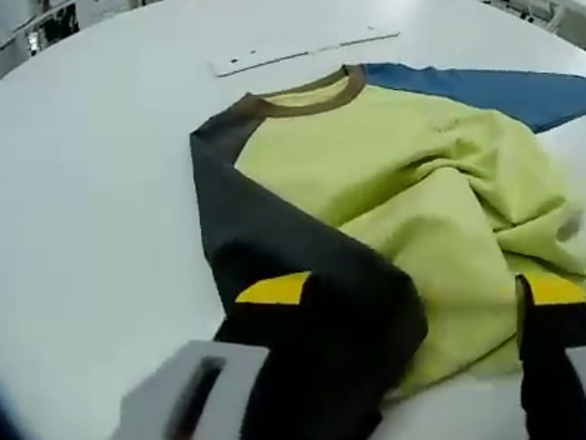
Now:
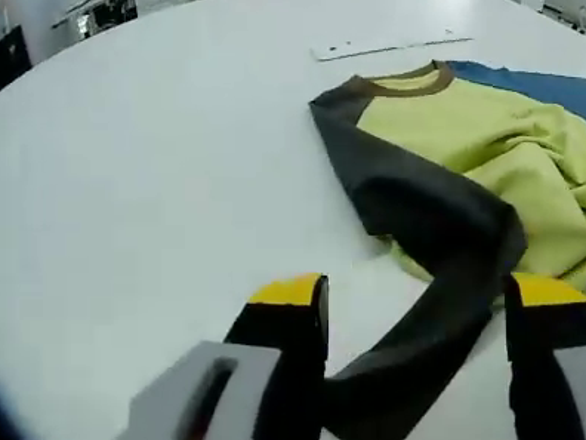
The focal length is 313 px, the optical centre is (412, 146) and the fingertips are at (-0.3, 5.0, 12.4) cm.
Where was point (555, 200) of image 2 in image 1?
[473, 260]
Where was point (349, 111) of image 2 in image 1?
[232, 142]
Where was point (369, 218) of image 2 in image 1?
[229, 292]
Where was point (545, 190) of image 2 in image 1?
[460, 244]
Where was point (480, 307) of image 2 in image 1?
[364, 407]
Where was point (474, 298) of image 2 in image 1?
[357, 396]
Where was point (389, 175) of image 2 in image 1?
[249, 238]
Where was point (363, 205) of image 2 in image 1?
[220, 278]
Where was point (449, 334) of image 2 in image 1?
[335, 438]
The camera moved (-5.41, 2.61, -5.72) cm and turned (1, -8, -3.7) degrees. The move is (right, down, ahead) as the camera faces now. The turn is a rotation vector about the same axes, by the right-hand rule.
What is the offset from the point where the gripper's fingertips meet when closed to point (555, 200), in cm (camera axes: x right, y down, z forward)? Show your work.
In image 1: (473, 260)
Lens distortion: large, but it has little effect on this depth
Corrected for the turn = (473, 260) rotated by (-1, 8, 3.7) degrees = (512, 276)
Disparity in y = 276 − 200 = 76 px
Pixels from centre = 276 − 146 = 130 px
Depth = (focal length × move down − pixels from centre × move ahead) ÷ disparity = (313 × 2.61 − 130 × (-5.72)) ÷ 76 = (816.93 − (-743.6)) ÷ 76 = 1560.53 ÷ 76 = 20.5 cm
Right of the camera ≈ 10.3 cm
Down from the camera ≈ 3.8 cm
From the fingertips = (right, down, depth) − fingertips = (10.3, 3.8, 20.5) − (-0.3, 5.0, 12.4) = (10.6, -1.2, 8.1) cm
Is that point where the fingertips would close? no
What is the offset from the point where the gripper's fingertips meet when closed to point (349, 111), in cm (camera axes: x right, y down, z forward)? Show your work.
In image 1: (232, 142)
Lens distortion: too large to triangulate
Depth ≈ 31.1 cm
Right of the camera = (x − centre x) × depth ÷ focal length = (349 − 412) × 31.1 ÷ 313 = -6.3 cm
Down from the camera = (y − centre y) × depth ÷ focal length = (111 − 146) × 31.1 ÷ 313 = -3.5 cm
From the fingertips = (right, down, depth) − fingertips = (-6.3, -3.5, 31.1) − (-0.3, 5.0, 12.4) = (-6.0, -8.5, 18.7) cm
Is that point where the fingertips would close? no
